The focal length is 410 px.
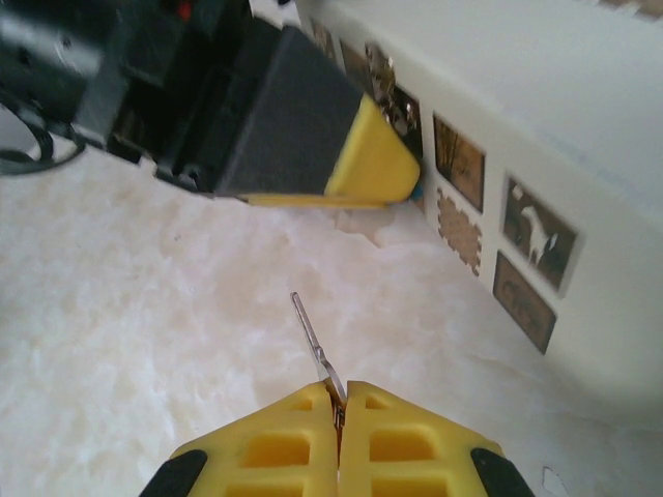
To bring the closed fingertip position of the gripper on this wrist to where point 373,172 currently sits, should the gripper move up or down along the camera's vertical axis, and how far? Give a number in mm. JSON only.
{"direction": "up", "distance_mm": 63}

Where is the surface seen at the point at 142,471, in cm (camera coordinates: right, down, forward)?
(-10.5, 12.1, 22.4)

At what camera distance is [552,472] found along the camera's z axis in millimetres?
153

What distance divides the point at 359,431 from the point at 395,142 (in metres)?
0.102

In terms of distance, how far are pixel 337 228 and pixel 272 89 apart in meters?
0.134

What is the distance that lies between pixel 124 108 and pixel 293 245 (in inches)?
6.28

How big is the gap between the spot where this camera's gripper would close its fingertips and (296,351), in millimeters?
133

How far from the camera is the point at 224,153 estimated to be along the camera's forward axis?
5.34 inches

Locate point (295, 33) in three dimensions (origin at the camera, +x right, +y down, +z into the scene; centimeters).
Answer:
(-1.1, -7.0, 12.9)

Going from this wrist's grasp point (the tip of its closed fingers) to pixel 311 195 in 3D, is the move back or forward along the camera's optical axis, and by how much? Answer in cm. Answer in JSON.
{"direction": "forward", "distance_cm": 4.1}

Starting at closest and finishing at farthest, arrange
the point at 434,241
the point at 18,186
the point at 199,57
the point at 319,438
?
1. the point at 319,438
2. the point at 199,57
3. the point at 434,241
4. the point at 18,186

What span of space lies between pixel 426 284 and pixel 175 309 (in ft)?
0.559

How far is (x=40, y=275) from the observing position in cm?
37.0

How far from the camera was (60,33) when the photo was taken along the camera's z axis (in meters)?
0.128

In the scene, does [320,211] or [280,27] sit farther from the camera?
[320,211]

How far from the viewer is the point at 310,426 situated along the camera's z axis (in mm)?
71

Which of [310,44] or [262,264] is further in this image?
[262,264]

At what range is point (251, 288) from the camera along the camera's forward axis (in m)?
0.260

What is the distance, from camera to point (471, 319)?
19.4 centimetres

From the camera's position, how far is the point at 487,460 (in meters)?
0.061

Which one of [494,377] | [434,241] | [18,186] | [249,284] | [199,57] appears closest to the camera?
[199,57]

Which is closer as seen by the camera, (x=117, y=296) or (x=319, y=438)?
(x=319, y=438)

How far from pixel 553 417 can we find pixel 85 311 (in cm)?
32.2

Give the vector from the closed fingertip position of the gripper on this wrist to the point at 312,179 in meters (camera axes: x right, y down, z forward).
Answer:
(-0.007, -0.059, 0.040)

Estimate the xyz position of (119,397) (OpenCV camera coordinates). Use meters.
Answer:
(-0.135, 0.092, 0.258)

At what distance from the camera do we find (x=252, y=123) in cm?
13.0

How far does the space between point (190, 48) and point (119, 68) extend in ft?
0.066
